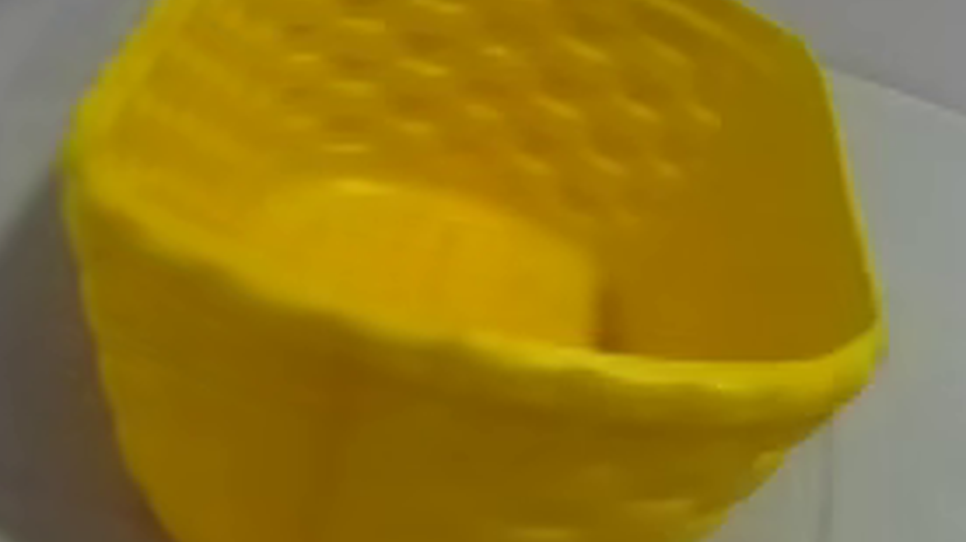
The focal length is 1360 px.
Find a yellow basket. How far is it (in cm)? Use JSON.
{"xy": [467, 236], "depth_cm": 49.0}
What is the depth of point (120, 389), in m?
0.316
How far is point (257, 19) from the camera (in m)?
0.415
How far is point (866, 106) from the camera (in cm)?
71.1
